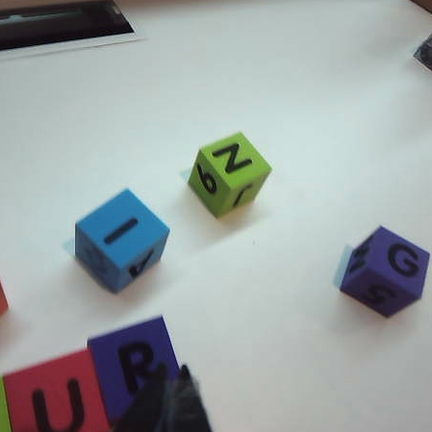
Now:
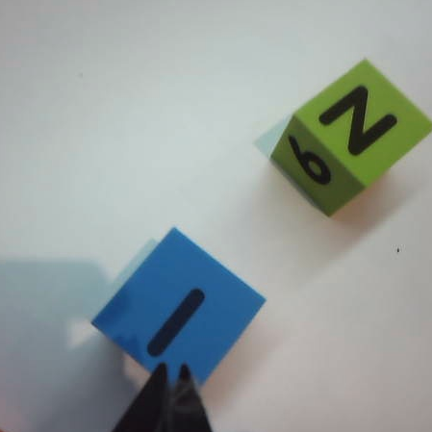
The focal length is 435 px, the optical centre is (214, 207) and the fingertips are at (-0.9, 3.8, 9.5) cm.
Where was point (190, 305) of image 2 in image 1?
[129, 224]
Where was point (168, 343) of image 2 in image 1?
[116, 239]
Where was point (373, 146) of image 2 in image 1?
[239, 171]
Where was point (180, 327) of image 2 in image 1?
[123, 233]
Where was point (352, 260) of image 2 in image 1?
[227, 244]
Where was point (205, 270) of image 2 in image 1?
[140, 210]
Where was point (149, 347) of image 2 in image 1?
[105, 239]
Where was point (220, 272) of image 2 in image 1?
[148, 213]
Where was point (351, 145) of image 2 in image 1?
[227, 169]
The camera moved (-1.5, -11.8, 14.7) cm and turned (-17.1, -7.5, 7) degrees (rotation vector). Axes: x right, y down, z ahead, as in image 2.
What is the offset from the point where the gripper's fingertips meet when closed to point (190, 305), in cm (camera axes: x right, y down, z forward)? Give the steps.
Match in image 1: (129, 224)
Lens distortion: small
Without the rotation = (129, 224) rotated by (17.1, 7.5, -7) degrees = (180, 100)
Parallax in y = 100 - 305 = -205 px
Pixels from centre = 100 - 207 = -107 px
Depth = (focal length * move down - pixels from centre * move ahead) / parallax = (435 * (-11.8) - (-107) * 14.7) / (-205) = (-5133 - (-1572.9)) / (-205) = -3560.1 / (-205) = 17.4 cm
Right of the camera = (x - centre x) * depth / focal length = (190 - 214) * 17.4 / 435 = -1.0 cm
Down from the camera = (y - centre y) * depth / focal length = (305 - 207) * 17.4 / 435 = 3.9 cm
From the fingertips = (right, down, depth) - fingertips = (-1.0, 3.9, 17.4) - (-0.9, 3.8, 9.5) = (-0.1, 0.1, 7.9) cm
Would the fingertips close on that exact spot? no
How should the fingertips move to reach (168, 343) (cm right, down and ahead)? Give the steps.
Match in image 1: (116, 239)
Lens distortion: small
Without the rotation = (116, 239) rotated by (17.1, 7.5, -7) degrees = (170, 117)
Parallax in y = 117 - 343 = -226 px
Pixels from centre = 117 - 207 = -90 px
Depth = (focal length * move down - pixels from centre * move ahead) / parallax = (435 * (-11.8) - (-90) * 14.7) / (-226) = (-5133 - (-1323)) / (-226) = -3810 / (-226) = 16.9 cm
Right of the camera = (x - centre x) * depth / focal length = (168 - 214) * 16.9 / 435 = -1.8 cm
Down from the camera = (y - centre y) * depth / focal length = (343 - 207) * 16.9 / 435 = 5.3 cm
From the fingertips = (right, down, depth) - fingertips = (-1.8, 5.3, 16.9) - (-0.9, 3.8, 9.5) = (-0.9, 1.5, 7.4) cm
Would the fingertips close on that exact spot? no
